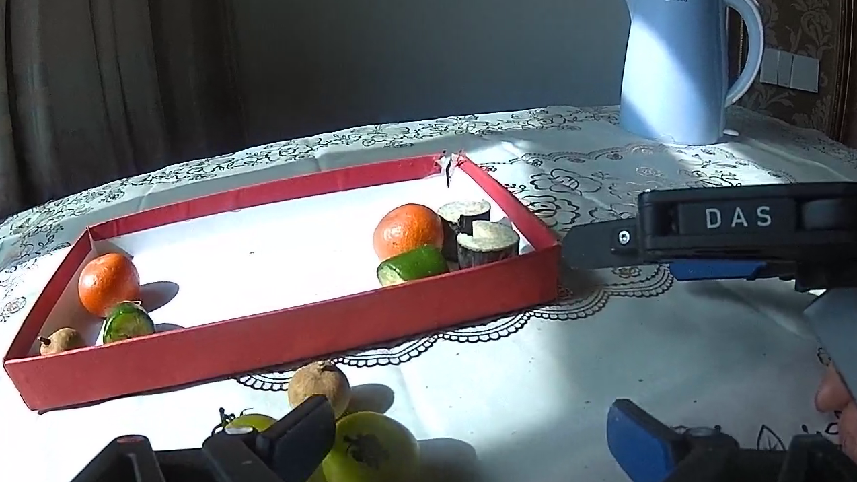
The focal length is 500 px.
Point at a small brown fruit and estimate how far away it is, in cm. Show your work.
Position in the image: (320, 378)
Edges: (290, 379), (350, 395)
Span in pixels = sqrt((350 - 290)**2 + (395 - 379)**2) = 62 px
True span ~ 2.5 cm
Depth = focal length * true span / span in pixels = 500 * 2.5 / 62 = 20.2 cm
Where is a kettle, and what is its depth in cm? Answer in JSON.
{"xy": [679, 92], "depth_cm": 58.8}
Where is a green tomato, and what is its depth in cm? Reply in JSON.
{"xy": [373, 463], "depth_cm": 15.4}
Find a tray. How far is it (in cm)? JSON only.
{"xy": [253, 278], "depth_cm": 30.4}
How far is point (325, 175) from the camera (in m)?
0.384
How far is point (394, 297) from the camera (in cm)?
23.5
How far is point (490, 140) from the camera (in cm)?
59.8
